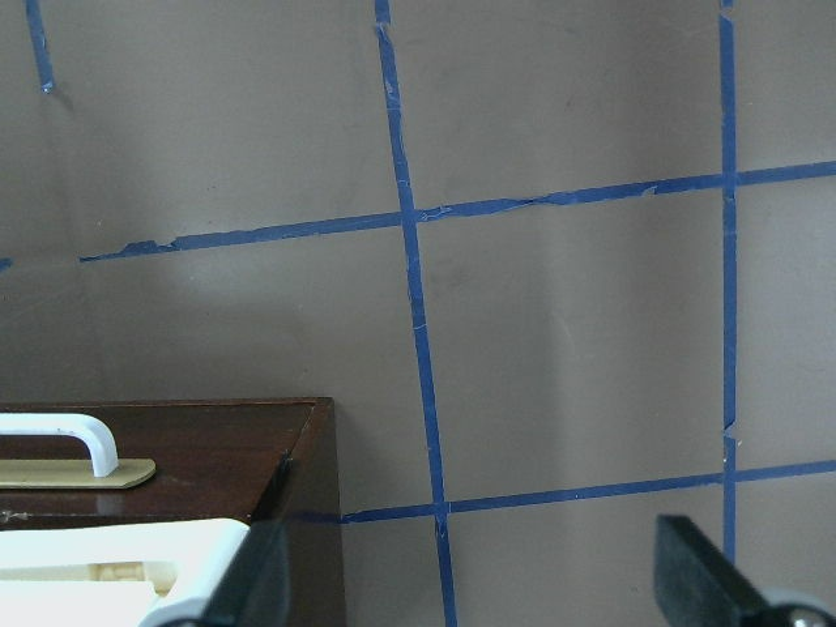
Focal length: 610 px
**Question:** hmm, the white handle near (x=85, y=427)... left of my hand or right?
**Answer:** Easy: left.

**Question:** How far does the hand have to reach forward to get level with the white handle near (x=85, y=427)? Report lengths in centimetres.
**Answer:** 14.7 cm more.

